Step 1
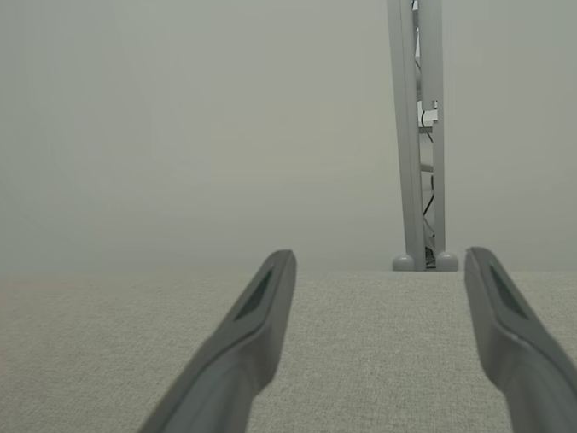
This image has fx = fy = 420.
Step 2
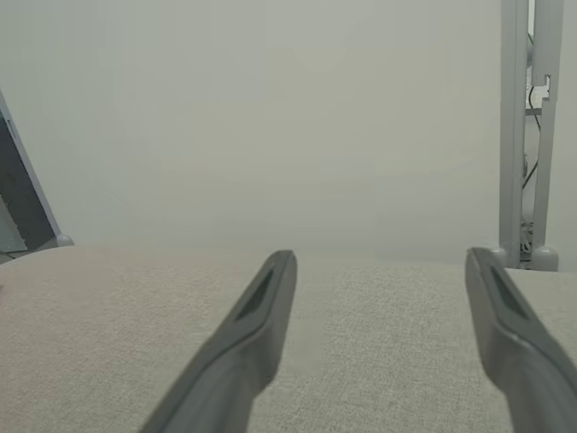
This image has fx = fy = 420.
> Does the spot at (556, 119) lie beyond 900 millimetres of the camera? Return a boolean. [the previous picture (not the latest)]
false
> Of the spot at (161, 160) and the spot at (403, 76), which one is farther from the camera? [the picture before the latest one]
the spot at (161, 160)
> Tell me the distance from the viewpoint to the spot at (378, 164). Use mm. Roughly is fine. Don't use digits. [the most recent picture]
six hundred sixty-four millimetres
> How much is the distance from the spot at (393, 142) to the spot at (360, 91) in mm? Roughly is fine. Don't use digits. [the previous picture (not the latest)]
ninety-seven millimetres
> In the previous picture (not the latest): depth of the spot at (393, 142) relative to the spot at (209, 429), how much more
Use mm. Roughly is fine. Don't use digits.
five hundred eighty-eight millimetres
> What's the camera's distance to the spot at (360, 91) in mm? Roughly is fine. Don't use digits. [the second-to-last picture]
six hundred thirty-nine millimetres
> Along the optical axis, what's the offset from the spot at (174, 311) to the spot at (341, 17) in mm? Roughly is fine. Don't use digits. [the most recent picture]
two hundred five millimetres
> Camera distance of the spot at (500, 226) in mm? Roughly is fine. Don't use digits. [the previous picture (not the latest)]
six hundred fifty millimetres
